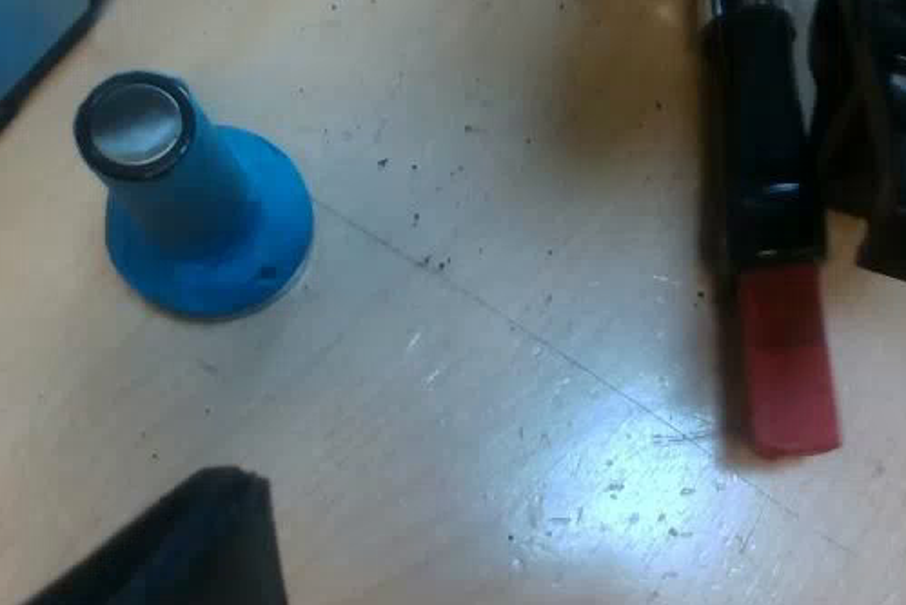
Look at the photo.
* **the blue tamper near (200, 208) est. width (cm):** 4.7
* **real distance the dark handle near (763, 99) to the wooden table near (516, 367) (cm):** 9.5
